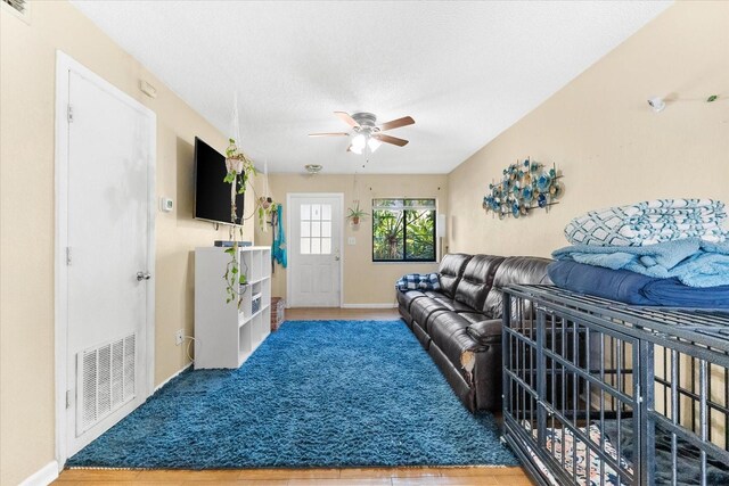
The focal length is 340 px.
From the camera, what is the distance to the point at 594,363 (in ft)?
6.84

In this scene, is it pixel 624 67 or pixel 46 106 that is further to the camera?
pixel 624 67

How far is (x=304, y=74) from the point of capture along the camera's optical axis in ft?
7.95

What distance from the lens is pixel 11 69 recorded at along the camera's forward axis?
57.3 inches

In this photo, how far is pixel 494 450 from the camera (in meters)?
1.78

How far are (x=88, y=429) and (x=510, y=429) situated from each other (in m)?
2.26

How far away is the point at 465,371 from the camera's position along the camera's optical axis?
2.22m

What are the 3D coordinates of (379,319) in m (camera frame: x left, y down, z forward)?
(-0.22, 1.07, 4.83)

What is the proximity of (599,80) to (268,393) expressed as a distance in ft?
10.1

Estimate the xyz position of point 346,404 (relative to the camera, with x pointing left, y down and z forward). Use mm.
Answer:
(117, 1068, 2266)

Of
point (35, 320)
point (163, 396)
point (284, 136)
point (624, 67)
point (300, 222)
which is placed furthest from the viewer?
point (300, 222)

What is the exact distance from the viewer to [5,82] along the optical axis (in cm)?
143

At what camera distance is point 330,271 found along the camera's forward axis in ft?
19.2

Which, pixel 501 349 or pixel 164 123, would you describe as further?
pixel 164 123

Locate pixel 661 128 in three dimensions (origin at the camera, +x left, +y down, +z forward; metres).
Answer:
(-1.56, -0.61, 1.81)

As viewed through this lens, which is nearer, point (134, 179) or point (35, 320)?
point (35, 320)

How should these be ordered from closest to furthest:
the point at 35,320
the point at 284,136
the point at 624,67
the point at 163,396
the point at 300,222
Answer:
the point at 35,320 < the point at 624,67 < the point at 163,396 < the point at 284,136 < the point at 300,222

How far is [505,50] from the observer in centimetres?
211

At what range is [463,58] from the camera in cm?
221

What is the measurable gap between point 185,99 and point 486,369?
3.13 metres

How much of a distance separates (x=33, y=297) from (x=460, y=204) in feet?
15.8

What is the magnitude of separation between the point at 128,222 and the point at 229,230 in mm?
1764

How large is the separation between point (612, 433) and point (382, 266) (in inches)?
173
